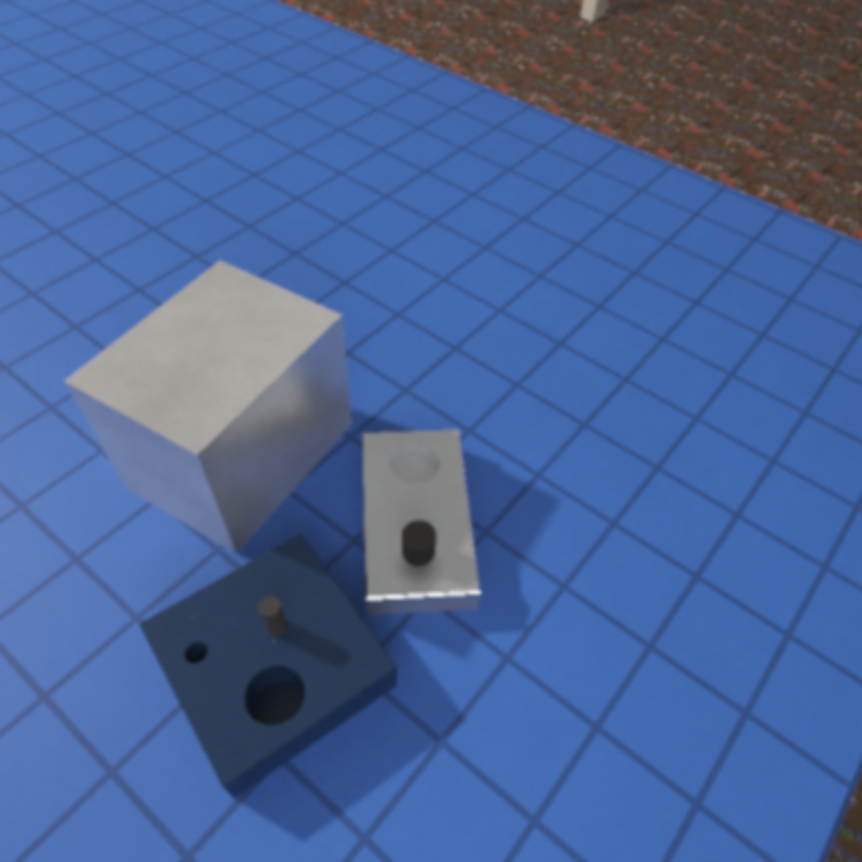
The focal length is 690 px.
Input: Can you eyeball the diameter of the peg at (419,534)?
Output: 12 mm.
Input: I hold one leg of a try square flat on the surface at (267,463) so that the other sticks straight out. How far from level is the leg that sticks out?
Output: 0°.
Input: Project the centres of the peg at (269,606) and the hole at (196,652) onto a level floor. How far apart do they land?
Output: 26 mm.
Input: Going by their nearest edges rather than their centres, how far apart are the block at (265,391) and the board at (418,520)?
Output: 13 mm.
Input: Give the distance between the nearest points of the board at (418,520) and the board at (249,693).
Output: 6 mm.
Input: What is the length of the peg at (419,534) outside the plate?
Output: 11 mm.
